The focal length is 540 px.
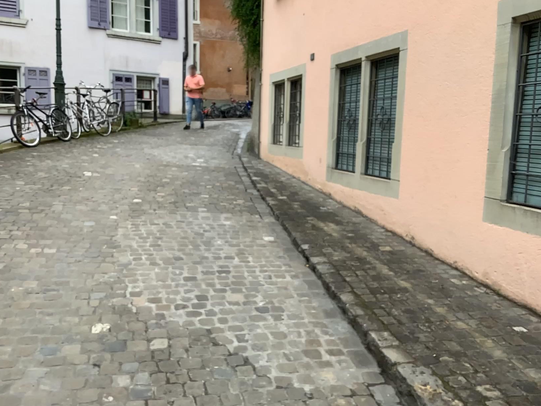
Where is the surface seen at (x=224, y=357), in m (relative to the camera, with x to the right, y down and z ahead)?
(-0.23, 0.76, 2.65)

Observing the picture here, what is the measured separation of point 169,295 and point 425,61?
2570 millimetres

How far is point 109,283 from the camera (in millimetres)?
3392

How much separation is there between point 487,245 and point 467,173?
50 cm

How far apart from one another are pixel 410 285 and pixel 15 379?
7.74ft

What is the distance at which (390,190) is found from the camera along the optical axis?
4703 millimetres

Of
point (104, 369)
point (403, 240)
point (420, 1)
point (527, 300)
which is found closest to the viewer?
point (104, 369)

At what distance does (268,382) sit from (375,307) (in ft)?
3.14

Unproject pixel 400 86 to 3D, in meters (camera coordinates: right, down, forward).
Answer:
(1.08, -0.97, 4.45)

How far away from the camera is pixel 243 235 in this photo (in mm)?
4645

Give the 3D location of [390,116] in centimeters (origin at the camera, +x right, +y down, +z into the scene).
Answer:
(106, -77, 474)

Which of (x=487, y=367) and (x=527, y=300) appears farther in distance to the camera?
(x=527, y=300)

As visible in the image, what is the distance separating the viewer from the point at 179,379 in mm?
2434

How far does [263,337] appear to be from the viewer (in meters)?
2.88

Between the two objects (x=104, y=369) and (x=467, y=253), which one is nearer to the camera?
(x=104, y=369)

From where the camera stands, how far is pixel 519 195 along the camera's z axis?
3264mm

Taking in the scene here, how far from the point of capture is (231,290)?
3.44m

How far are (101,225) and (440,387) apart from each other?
317 cm

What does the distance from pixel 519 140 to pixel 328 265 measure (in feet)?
4.94

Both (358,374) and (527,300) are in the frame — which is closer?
(358,374)

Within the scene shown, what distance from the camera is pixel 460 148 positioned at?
12.2 feet

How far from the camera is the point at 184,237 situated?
444cm

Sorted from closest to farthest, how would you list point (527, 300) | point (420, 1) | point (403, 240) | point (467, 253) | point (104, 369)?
point (104, 369) → point (527, 300) → point (467, 253) → point (420, 1) → point (403, 240)
